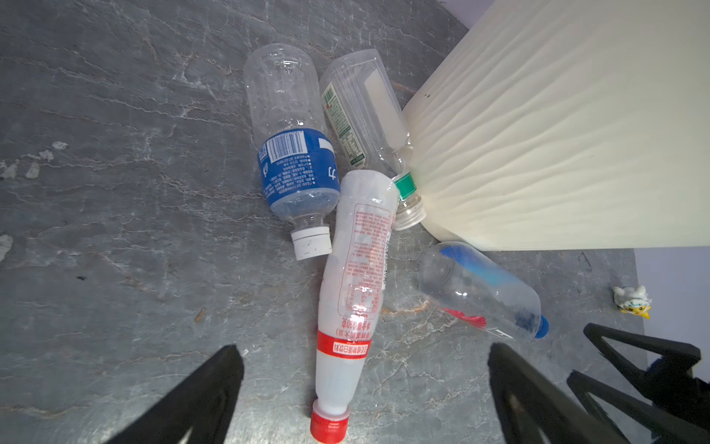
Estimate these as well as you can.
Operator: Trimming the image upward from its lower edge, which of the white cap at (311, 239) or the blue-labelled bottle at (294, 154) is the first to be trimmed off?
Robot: the white cap
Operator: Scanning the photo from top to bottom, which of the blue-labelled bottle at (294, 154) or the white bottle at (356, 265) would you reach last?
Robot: the white bottle
